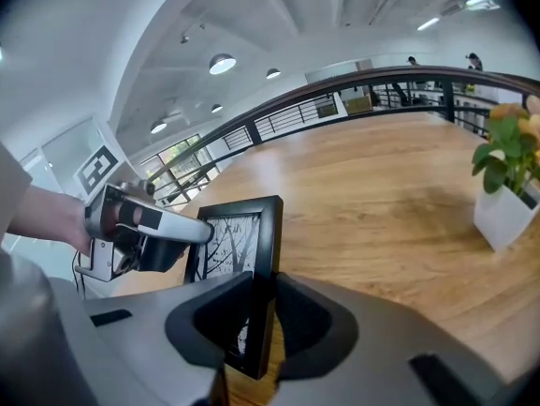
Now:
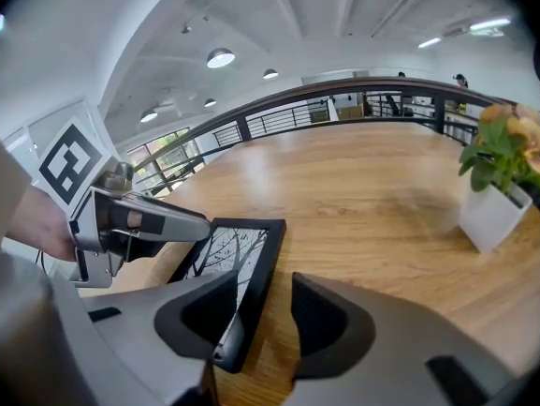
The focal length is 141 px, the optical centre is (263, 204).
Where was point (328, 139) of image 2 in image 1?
[338, 138]
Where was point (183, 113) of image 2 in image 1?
[192, 121]
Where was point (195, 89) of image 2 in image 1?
[200, 96]
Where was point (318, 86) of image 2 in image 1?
[323, 83]
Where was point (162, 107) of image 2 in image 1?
[170, 117]
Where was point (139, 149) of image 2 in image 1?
[152, 159]
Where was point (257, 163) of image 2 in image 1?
[271, 168]
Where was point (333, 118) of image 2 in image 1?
[341, 112]
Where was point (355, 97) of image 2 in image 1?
[361, 88]
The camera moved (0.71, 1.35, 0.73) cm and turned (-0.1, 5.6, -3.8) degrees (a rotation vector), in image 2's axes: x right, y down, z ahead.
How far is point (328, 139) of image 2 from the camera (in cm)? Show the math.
Same point in image 1: (338, 138)
Lens distortion: too large to triangulate
Depth ≈ 42.7 cm
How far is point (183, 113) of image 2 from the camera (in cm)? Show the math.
Same point in image 1: (192, 121)
Lens distortion: too large to triangulate
Depth ≈ 425.0 cm
